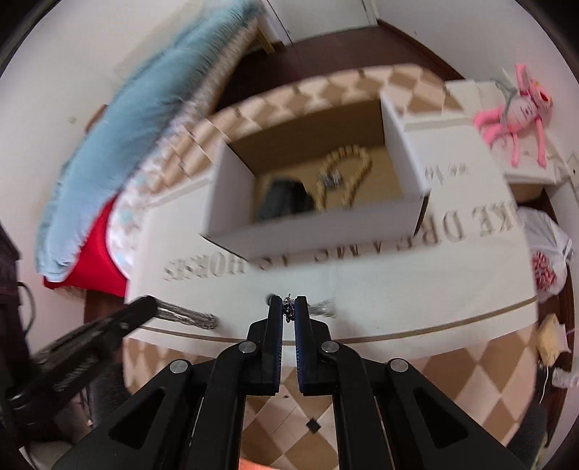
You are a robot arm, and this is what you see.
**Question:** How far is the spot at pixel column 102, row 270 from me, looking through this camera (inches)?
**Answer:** 16.2 inches or so.

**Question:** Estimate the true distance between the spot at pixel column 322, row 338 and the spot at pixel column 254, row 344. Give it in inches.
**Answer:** I'd say 1.2 inches.

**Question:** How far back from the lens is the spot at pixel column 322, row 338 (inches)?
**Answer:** Approximately 3.7 inches.

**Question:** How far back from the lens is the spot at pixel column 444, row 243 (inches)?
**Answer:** The camera is 6.5 inches from the spot at pixel column 444, row 243.

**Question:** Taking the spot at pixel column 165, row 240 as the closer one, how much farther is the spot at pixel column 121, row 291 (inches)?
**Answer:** The spot at pixel column 121, row 291 is farther by 8.7 inches.

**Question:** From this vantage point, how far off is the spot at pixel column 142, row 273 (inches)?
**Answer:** That's 12.6 inches.

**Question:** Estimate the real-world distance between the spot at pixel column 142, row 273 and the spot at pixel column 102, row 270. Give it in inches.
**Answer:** Straight line: 9.1 inches.

